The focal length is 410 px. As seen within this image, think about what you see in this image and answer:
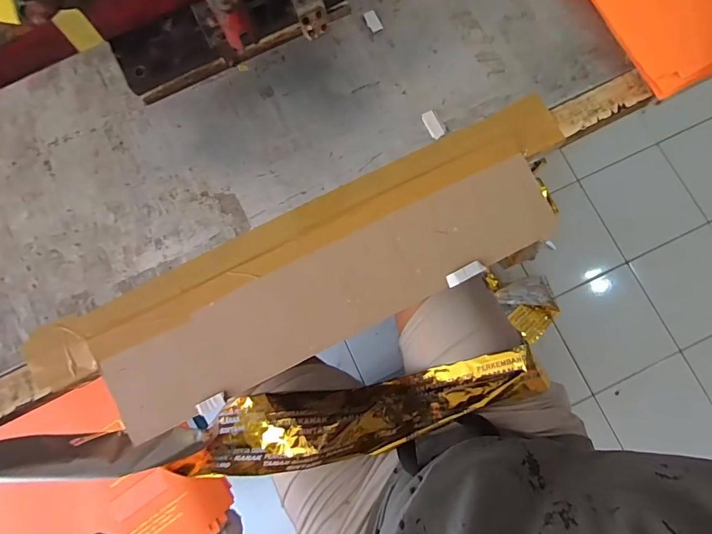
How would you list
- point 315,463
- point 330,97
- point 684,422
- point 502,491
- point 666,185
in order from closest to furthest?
point 502,491, point 330,97, point 315,463, point 684,422, point 666,185

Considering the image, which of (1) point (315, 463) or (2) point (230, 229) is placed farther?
(1) point (315, 463)

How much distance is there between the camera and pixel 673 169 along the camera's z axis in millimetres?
1313

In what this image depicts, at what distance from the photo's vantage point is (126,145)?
0.44 meters

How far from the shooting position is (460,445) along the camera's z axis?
0.45 metres

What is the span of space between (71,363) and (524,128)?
49.6 cm

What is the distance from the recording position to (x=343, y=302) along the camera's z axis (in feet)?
1.32

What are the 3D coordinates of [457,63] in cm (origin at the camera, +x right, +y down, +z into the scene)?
(10.7, -21.6, 42.4)

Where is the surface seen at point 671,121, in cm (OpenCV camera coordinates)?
(102.1, -47.3, 126.1)

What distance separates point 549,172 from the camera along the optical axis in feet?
4.28

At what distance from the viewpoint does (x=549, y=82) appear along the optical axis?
414mm

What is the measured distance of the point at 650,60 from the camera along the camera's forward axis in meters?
0.40

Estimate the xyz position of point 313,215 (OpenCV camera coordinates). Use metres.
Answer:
(-0.041, -0.051, 0.410)

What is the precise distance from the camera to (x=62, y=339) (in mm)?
404

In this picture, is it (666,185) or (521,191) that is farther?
(666,185)

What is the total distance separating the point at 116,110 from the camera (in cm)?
44.6

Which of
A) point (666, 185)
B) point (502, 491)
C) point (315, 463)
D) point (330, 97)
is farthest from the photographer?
point (666, 185)

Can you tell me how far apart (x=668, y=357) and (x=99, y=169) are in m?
1.52

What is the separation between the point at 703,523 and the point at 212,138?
491 mm

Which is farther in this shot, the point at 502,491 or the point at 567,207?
the point at 567,207

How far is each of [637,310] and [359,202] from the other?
127.4cm

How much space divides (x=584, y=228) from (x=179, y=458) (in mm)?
1298

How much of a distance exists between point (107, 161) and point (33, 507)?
845 mm
